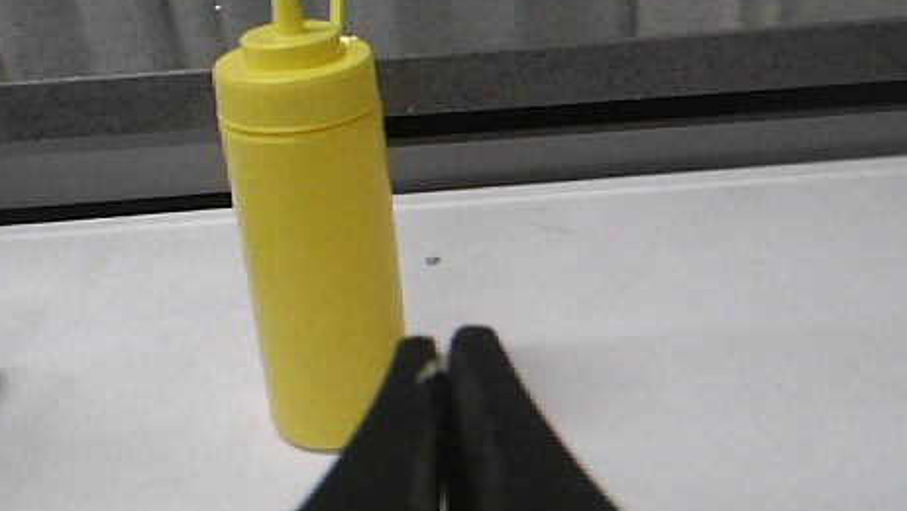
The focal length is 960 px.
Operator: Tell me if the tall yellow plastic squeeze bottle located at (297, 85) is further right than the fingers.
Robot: nope
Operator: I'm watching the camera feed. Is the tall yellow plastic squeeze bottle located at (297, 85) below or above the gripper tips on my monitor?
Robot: above
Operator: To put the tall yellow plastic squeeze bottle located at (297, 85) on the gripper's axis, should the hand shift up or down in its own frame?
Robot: down
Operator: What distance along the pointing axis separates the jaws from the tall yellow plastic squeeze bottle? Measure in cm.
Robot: 22.0 centimetres
